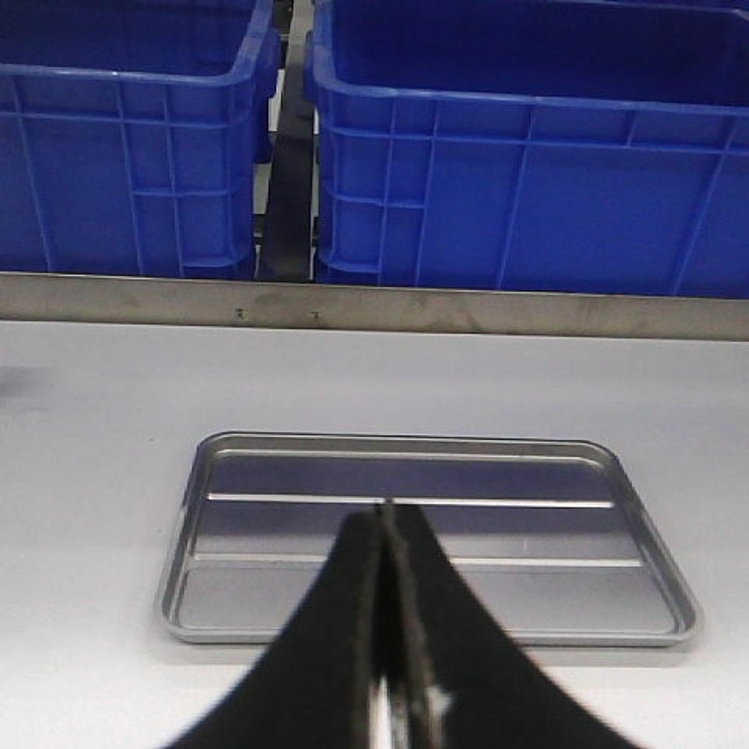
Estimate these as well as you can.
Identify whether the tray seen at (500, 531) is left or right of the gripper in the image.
right

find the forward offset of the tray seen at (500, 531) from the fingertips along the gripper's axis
23.8 cm

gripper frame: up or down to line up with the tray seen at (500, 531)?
down

